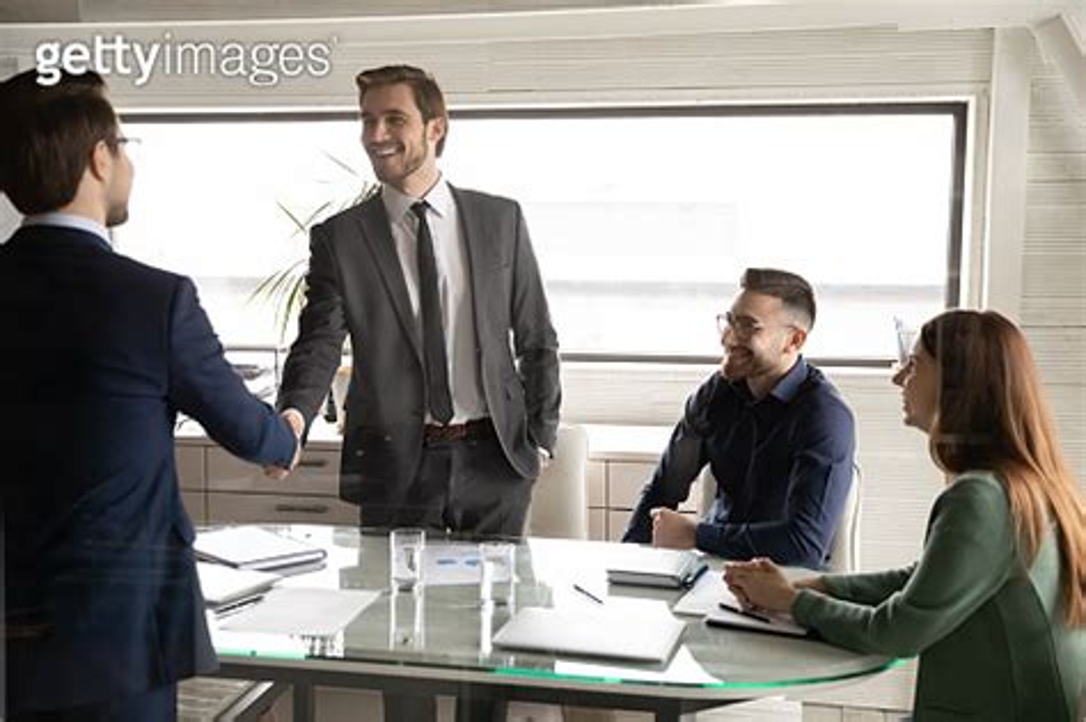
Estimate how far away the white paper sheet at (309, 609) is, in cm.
146.9
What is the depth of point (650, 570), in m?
1.537
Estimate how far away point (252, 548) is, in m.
1.480
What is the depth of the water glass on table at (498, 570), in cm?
151.5
